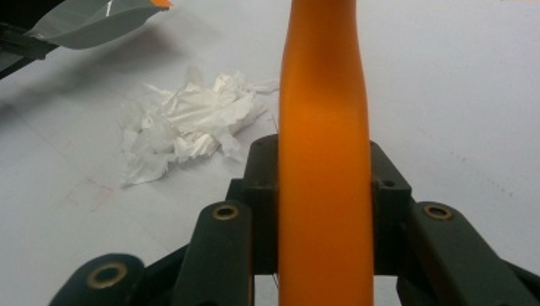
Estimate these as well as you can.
Compare the depth of pixel (473, 164) and pixel (153, 19); which is closer to the camera?

Pixel (473, 164)

Compare the depth of pixel (168, 246) and pixel (61, 231); which is closer to the camera?

Pixel (168, 246)

Compare the depth of pixel (480, 96) and pixel (172, 34); which is closer to the camera?

Pixel (480, 96)

